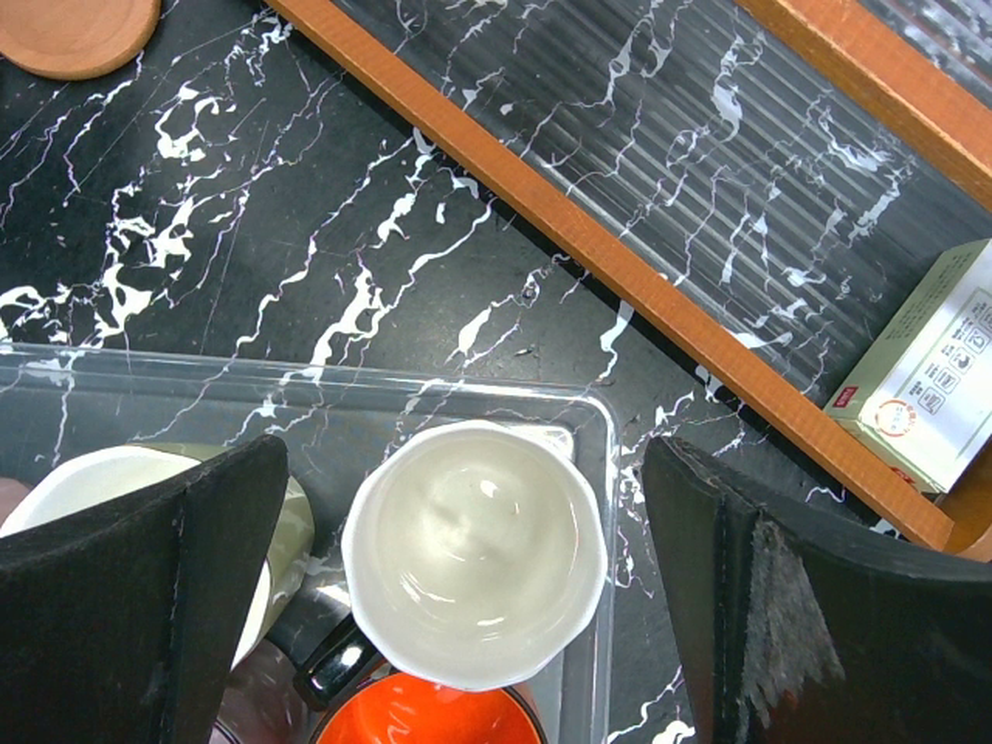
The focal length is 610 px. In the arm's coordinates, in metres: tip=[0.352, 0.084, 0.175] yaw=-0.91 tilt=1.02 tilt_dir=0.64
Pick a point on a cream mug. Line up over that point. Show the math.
Cream mug: at (98, 476)
Going straight down, the gripper lands at: (462, 450)
Error right in the picture ≈ -0.112 m
Error up in the picture ≈ -0.009 m
Picture right, in the arm's axes = (cos(yaw), sin(yaw)) = (cos(-0.91), sin(-0.91)) = (0.614, -0.790)
Picture up, in the arm's axes = (-sin(yaw), cos(yaw)) = (0.790, 0.614)
Move = error right × picture right + error up × picture up = -0.112 × (0.614, -0.790) + (-0.009) × (0.790, 0.614) = (-0.076, 0.083) m
Target = tip + move = (0.352, 0.084) + (-0.076, 0.083) = (0.276, 0.167) m
Length of the move = √((-0.076)² + 0.083²) = 0.113 m
Lined up already (within 0.02 m)? 0.113 ≥ 0.02, so no
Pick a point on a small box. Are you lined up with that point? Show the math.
Small box: at (915, 402)
Going straight down, the gripper lands at: (462, 450)
Error right in the picture ≈ 0.209 m
Error up in the picture ≈ 0.023 m
Picture right, in the arm's axes = (cos(yaw), sin(yaw)) = (cos(-0.91), sin(-0.91)) = (0.614, -0.790)
Picture up, in the arm's axes = (-sin(yaw), cos(yaw)) = (0.790, 0.614)
Move = error right × picture right + error up × picture up = 0.209 × (0.614, -0.790) + 0.023 × (0.790, 0.614) = (0.146, -0.151) m
Target = tip + move = (0.352, 0.084) + (0.146, -0.151) = (0.498, -0.067) m
Length of the move = √(0.146² + (-0.151)²) = 0.210 m
Lined up (within 0.02 m)? 0.210 ≥ 0.02, so no
